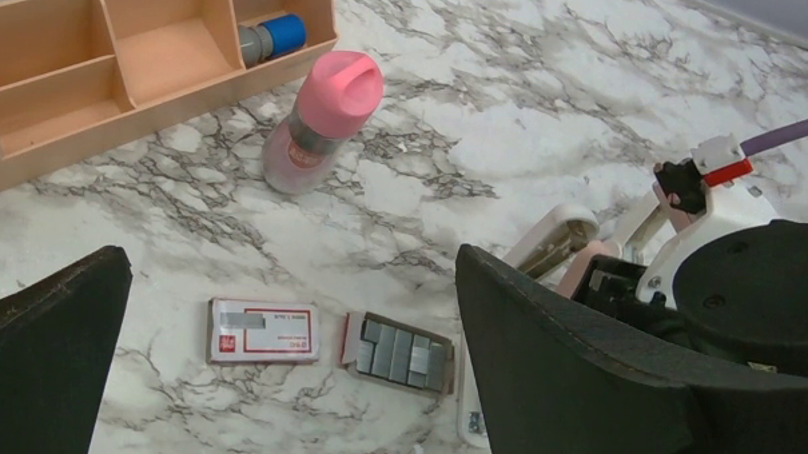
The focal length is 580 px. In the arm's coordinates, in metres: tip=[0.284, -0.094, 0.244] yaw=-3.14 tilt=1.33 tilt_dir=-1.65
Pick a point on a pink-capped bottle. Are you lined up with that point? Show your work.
Pink-capped bottle: at (343, 87)
Where the gripper would land if lowered vertically: (177, 375)
Gap right in the picture ≈ 0.055 m
Gap up in the picture ≈ 0.130 m
Picture right, in the arm's axes = (cos(yaw), sin(yaw)) = (cos(-3.14), sin(-3.14)) = (-1.000, -0.002)
Picture up, in the arm's axes = (-sin(yaw), cos(yaw)) = (0.002, -1.000)
Move = gap right × picture right + gap up × picture up = 0.055 × (-1.000, -0.002) + 0.130 × (0.002, -1.000) = (-0.055, -0.130) m
Target = tip + move = (0.284, -0.094) + (-0.055, -0.130) = (0.229, -0.224) m
Distance to move = √((-0.055)² + (-0.130)²) = 0.141 m
Lined up (within 0.02 m)? 0.141 ≥ 0.02, so no
